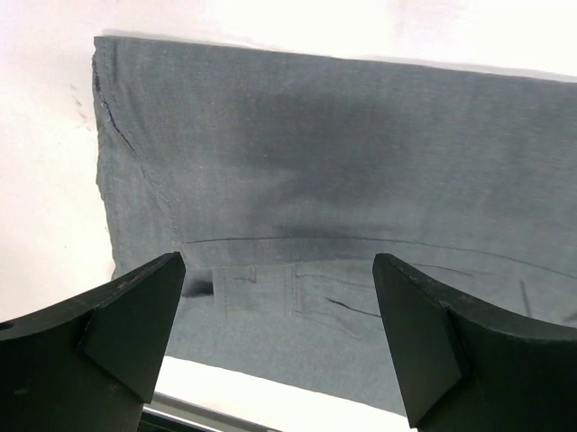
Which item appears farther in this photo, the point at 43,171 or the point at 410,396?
the point at 43,171

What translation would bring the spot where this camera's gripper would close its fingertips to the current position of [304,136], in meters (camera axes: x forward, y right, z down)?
(0.021, 0.012, -0.057)

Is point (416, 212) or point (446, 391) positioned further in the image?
point (416, 212)

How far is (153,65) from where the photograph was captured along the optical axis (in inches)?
6.68

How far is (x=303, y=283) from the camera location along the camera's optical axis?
0.22 metres

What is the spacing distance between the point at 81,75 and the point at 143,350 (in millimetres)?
154

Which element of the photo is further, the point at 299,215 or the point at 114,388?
the point at 299,215

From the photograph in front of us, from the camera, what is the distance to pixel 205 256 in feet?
0.73

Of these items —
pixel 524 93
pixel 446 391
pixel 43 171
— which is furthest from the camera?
pixel 43 171

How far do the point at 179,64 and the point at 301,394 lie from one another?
0.873 ft

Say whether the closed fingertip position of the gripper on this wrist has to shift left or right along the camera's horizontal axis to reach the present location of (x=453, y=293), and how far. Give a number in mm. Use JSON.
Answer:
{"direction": "right", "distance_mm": 50}

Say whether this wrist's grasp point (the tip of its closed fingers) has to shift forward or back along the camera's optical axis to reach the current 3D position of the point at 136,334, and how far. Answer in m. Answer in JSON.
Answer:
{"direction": "back", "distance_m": 0.044}

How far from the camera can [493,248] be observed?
177 mm

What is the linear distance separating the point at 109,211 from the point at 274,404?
0.22m

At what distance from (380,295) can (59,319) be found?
109 mm

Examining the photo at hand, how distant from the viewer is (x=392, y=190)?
6.81 inches

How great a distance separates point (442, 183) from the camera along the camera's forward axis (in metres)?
0.17

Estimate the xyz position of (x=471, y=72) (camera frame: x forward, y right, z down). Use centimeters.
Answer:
(13.8, 7.1, -5.9)

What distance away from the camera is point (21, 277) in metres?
0.30

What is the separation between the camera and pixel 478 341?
0.07m

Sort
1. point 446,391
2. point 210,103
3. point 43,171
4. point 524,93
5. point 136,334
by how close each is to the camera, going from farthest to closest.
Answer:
point 43,171 → point 210,103 → point 524,93 → point 136,334 → point 446,391

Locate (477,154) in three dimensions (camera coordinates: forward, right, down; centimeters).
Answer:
(15.4, 8.2, -2.9)

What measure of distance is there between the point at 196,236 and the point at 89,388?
140 millimetres

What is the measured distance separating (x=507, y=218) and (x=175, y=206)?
17.6 cm

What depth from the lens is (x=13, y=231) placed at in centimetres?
27.4

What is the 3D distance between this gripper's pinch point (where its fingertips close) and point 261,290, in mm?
83

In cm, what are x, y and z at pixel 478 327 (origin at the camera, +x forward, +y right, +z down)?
(7.1, 3.8, 2.2)
